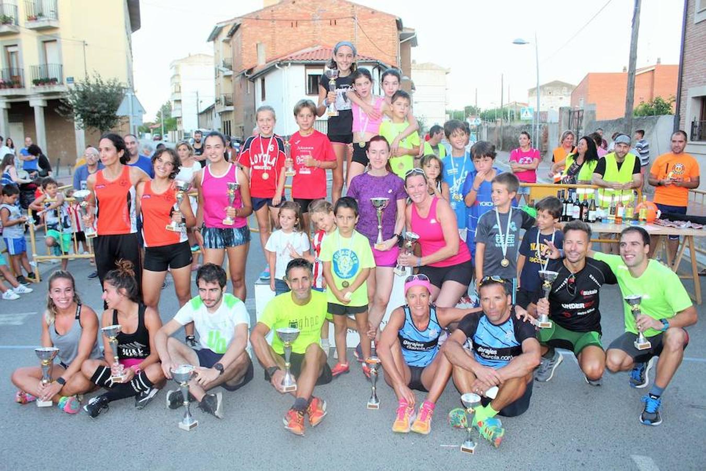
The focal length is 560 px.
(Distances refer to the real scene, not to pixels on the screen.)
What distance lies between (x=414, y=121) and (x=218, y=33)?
2110 inches

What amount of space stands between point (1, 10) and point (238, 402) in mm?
38883

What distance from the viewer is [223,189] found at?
18.9ft

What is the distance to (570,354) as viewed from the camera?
5.76 meters

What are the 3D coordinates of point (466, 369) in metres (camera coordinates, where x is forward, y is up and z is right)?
(4.21, -1.00, 0.85)

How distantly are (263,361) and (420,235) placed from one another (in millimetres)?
1972

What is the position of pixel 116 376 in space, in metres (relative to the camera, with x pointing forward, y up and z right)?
(4.46, -1.12, -1.88)

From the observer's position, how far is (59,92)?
113 ft

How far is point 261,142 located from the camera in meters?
6.37

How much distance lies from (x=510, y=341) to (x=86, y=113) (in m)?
29.8

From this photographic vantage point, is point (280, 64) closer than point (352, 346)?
No

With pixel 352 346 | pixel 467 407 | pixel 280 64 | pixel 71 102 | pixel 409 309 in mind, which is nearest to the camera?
pixel 467 407

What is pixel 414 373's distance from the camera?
4719 millimetres

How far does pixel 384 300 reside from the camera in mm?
5520

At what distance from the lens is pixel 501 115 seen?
169ft

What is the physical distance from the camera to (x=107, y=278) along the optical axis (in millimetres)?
4703

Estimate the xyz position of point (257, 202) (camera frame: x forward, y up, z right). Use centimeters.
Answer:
(649, 38, -110)

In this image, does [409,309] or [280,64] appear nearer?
[409,309]

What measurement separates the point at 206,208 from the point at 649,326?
13.8 feet

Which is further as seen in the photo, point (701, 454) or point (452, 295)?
point (452, 295)

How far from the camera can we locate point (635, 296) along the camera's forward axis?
14.3ft

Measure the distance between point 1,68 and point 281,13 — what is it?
1939 centimetres

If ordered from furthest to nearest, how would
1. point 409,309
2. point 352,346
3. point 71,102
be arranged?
point 71,102, point 352,346, point 409,309
